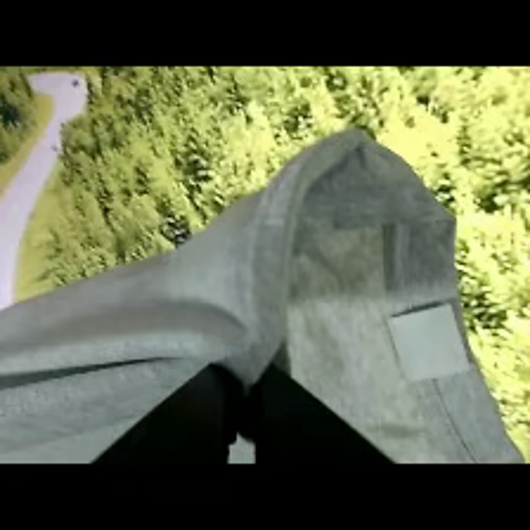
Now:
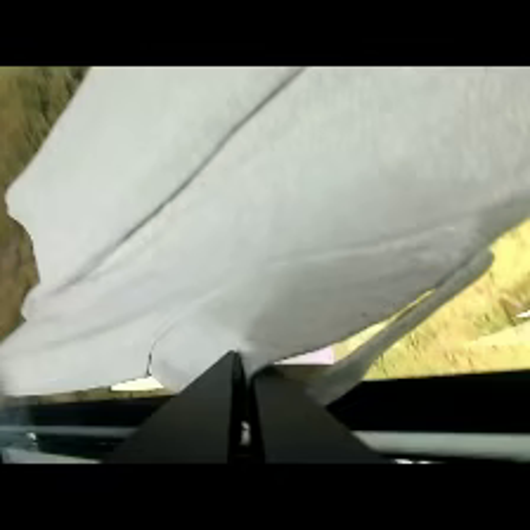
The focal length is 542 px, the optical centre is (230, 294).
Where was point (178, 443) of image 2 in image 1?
on the gripper
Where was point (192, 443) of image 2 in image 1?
on the gripper
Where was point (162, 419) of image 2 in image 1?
on the gripper
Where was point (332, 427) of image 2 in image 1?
on the gripper
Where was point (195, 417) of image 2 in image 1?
on the gripper
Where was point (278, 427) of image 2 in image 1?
on the gripper
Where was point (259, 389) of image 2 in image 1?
on the gripper
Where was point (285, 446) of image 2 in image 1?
on the gripper
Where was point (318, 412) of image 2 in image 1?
on the gripper
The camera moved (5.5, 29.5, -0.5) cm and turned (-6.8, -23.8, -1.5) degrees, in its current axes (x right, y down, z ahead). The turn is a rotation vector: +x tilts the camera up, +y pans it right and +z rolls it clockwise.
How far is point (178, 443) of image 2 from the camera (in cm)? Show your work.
Same point in image 1: it moves with the camera, so can't triangulate
Depth by eye ≈ 10.5 cm
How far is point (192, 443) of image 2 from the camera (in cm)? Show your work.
Same point in image 1: it moves with the camera, so can't triangulate
Depth by eye ≈ 10.5 cm
